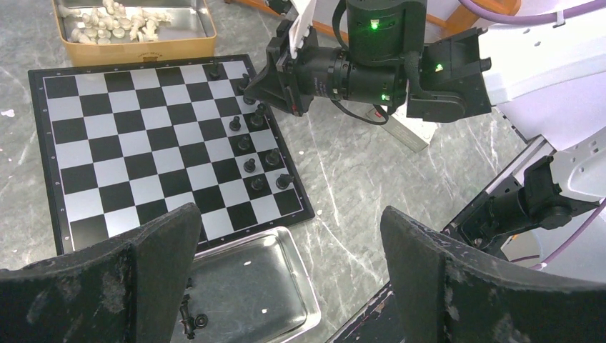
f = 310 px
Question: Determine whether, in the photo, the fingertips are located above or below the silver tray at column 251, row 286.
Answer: above

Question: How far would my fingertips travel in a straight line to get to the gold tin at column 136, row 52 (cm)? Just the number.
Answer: 38.2

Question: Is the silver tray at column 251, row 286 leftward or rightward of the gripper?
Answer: left

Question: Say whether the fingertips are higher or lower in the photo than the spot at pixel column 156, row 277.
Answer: higher

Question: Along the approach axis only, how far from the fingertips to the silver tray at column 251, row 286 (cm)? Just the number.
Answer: 4.6

